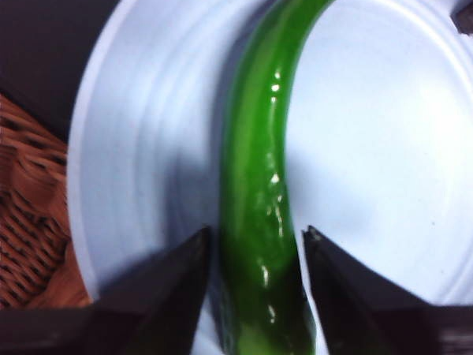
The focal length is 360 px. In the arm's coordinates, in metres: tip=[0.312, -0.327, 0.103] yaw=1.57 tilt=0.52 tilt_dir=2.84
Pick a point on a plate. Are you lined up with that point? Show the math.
Plate: pixel (395, 150)
Where the gripper would land: (258, 238)
Error right in the image: about 0.069 m
Error up in the image: about 0.039 m
Image right, in the arm's axes = (cos(yaw), sin(yaw)) = (cos(1.57), sin(1.57)) = (0.001, 1.000)
Image up, in the arm's axes = (-sin(yaw), cos(yaw)) = (-1.000, 0.001)
Move = error right * image right + error up * image up = 0.069 * (0.001, 1.000) + 0.039 * (-1.000, 0.001) = (-0.039, 0.069) m
Target = tip + move = (0.312, -0.327) + (-0.039, 0.069) = (0.273, -0.258) m
Distance to move = sqrt((-0.039)^2 + 0.069^2) = 0.079 m
Lined up (within 0.02 m)? 0.079 >= 0.02, so no
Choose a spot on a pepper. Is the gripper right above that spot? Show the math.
Pepper: pixel (266, 315)
Where the gripper would land: (258, 238)
Error right in the image: about 0.000 m
Error up in the image: about -0.023 m
Image right, in the arm's axes = (cos(yaw), sin(yaw)) = (cos(1.57), sin(1.57)) = (0.001, 1.000)
Image up, in the arm's axes = (-sin(yaw), cos(yaw)) = (-1.000, 0.001)
Move = error right * image right + error up * image up = 0.000 * (0.001, 1.000) + (-0.023) * (-1.000, 0.001) = (0.023, 0.000) m
Target = tip + move = (0.312, -0.327) + (0.023, 0.000) = (0.335, -0.327) m
Distance to move = sqrt(0.023^2 + 0.000^2) = 0.023 m
Lined up (within 0.02 m)? 0.023 >= 0.02, so no
